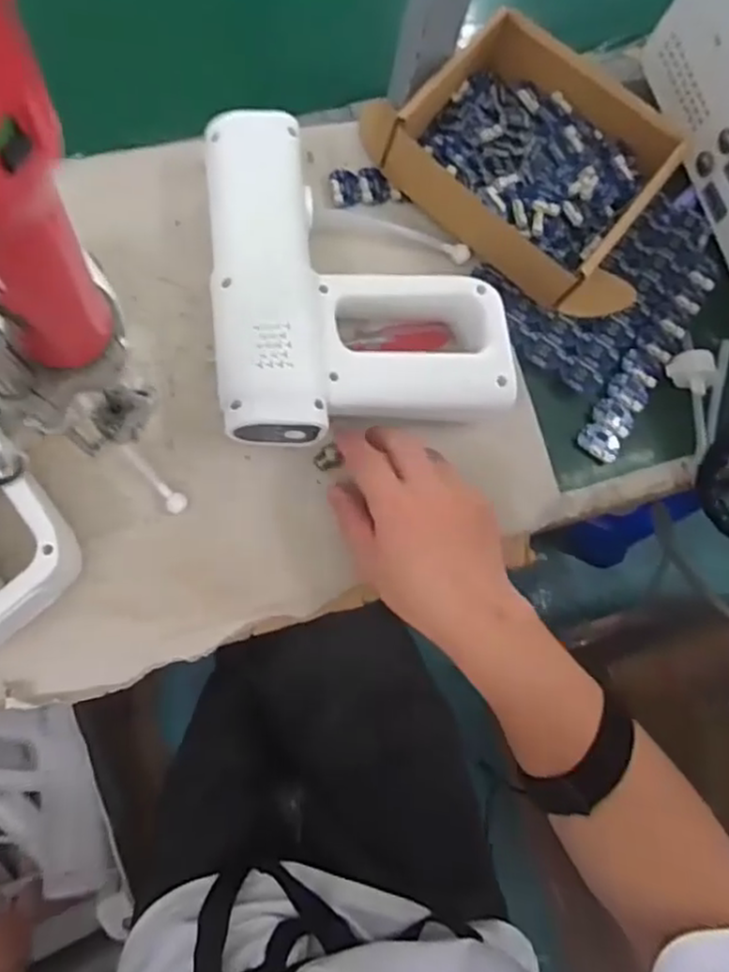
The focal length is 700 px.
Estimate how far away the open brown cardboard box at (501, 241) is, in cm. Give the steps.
Endpoints: (367, 103), (632, 304)
Real size ≈ 23.1 cm
Size in pixels = sqrt((632 - 367)^2 + (304 - 103)^2) = 333 px
Distance from the camera = focal length * real size / size in pixels = 700 * 23.1 / 333 = 48.6 cm
